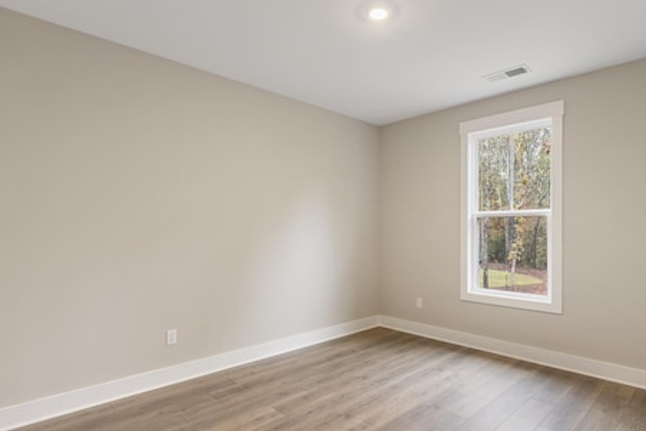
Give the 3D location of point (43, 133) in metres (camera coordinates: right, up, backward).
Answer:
(-1.80, 0.52, -2.80)

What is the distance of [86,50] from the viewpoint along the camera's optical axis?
9.75 feet

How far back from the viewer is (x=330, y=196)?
4487 mm

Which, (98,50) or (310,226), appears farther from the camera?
(310,226)

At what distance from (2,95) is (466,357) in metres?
4.07

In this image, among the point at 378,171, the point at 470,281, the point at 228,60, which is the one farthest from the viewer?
the point at 378,171

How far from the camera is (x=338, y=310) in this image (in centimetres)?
454

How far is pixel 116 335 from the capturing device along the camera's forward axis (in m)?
3.03

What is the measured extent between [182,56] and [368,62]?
1.47 metres

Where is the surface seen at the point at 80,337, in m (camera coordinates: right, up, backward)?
(-1.65, -0.85, -2.88)

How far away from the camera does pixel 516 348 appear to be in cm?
359

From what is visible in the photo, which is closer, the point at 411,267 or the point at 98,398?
the point at 98,398

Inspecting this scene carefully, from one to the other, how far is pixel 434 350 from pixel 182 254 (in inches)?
102

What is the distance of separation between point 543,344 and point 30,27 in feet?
15.1

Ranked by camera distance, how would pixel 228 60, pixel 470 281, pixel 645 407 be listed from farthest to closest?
pixel 470 281 → pixel 228 60 → pixel 645 407

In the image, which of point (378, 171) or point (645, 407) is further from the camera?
point (378, 171)

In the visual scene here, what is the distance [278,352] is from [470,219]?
242cm

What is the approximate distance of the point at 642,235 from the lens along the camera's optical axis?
9.34ft

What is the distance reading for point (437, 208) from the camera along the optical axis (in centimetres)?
436

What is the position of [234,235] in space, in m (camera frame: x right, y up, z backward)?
(-0.78, -0.19, -3.68)

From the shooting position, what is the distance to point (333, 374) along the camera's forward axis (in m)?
3.34

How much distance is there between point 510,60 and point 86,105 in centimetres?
316

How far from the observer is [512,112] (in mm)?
3687
